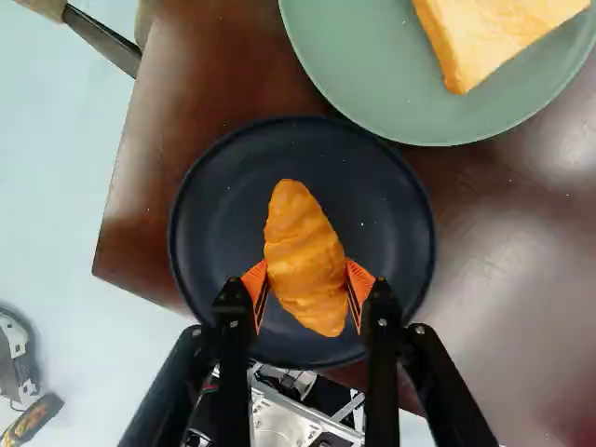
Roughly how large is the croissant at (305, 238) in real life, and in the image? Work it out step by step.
Physical size ≈ 11.5 cm
Edges: (305, 187), (305, 327)
Size in pixels = 327 - 187 = 140 px
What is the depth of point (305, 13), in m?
0.16
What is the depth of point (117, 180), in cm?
22.0
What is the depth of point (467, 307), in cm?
23.4
